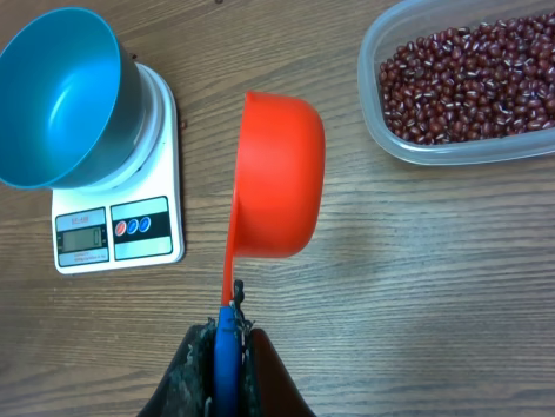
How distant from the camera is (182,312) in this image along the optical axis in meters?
0.349

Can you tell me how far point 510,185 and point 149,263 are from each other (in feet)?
0.997

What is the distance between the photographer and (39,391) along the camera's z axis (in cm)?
37.7

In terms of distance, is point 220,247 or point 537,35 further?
point 220,247

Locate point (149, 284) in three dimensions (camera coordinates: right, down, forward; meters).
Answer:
(-0.125, 0.074, 0.364)

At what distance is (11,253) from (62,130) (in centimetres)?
17.0

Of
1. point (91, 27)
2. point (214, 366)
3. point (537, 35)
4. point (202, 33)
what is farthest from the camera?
point (202, 33)

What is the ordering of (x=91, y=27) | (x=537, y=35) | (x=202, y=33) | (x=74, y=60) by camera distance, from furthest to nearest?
(x=202, y=33) → (x=74, y=60) → (x=91, y=27) → (x=537, y=35)

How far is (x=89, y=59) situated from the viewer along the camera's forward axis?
0.368 metres

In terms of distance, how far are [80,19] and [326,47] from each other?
225mm

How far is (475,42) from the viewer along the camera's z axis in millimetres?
279

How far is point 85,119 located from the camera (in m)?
0.377

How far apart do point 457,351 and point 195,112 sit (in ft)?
1.012

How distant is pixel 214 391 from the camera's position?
6.2 centimetres

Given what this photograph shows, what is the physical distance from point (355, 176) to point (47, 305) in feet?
1.148

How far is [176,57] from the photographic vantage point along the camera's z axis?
0.407m

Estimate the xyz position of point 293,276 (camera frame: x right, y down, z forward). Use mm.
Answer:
(13, 57, 327)

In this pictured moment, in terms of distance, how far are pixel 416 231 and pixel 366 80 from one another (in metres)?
0.122

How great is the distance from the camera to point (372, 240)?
1.033 ft

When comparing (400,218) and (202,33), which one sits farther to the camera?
(202,33)

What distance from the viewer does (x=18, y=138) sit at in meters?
0.358

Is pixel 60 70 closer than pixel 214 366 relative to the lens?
No

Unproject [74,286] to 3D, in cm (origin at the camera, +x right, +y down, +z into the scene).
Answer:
(-21.7, 8.4, 38.9)
